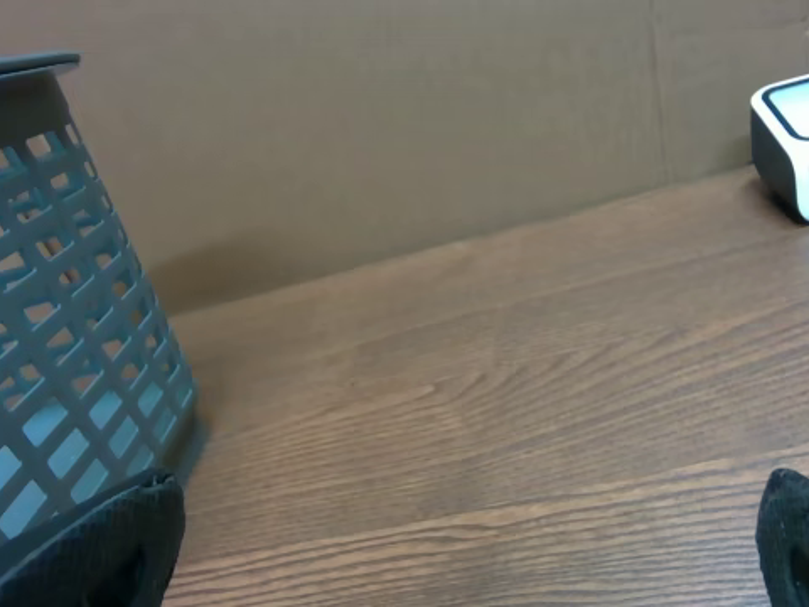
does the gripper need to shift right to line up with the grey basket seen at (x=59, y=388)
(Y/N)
N
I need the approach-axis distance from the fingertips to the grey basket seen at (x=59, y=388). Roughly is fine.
168mm
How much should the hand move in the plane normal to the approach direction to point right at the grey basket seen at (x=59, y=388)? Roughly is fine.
215mm to the left; 94mm down
